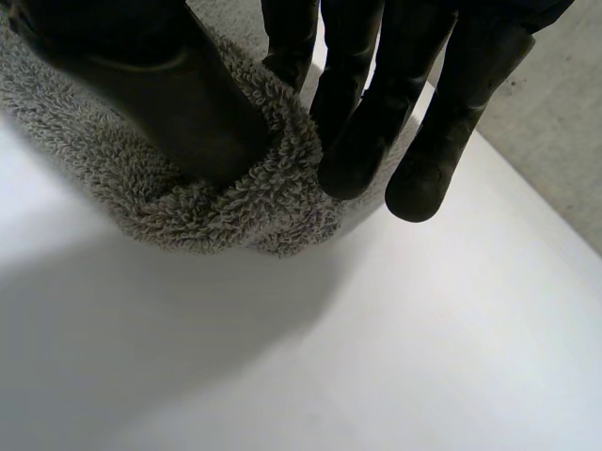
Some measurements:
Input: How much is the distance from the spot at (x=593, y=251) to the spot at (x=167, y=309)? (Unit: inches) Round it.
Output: Best guess: 24 in.
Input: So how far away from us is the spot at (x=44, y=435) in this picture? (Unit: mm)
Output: Roughly 93 mm.
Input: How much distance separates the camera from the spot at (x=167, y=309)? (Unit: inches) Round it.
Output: Roughly 5 in.
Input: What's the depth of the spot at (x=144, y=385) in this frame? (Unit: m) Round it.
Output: About 0.11 m.
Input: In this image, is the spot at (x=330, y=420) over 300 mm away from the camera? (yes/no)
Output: no
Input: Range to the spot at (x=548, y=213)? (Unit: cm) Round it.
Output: 50 cm, roughly.
